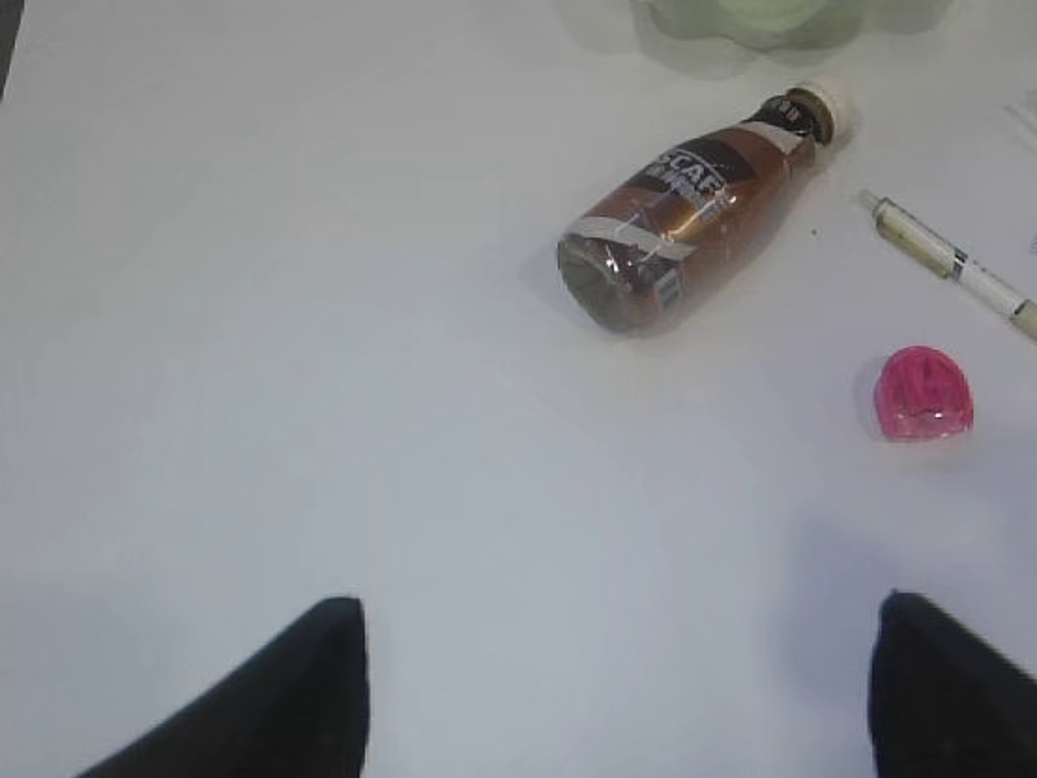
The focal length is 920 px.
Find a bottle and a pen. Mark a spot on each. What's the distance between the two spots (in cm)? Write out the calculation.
Bottle: at (684, 208), depth ≈ 40.3 cm
Pen: at (993, 288), depth ≈ 42.8 cm
Difference in the image plane ≈ 14.8 cm
Depth difference = 42.8 − 40.3 = 2.5 cm
Distance = √(difference in the image plane² + depth difference²) = √(14.8² + 2.5²) = 15.0 cm
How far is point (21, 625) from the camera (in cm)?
40.3
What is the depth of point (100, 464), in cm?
43.4
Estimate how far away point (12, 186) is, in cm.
51.4
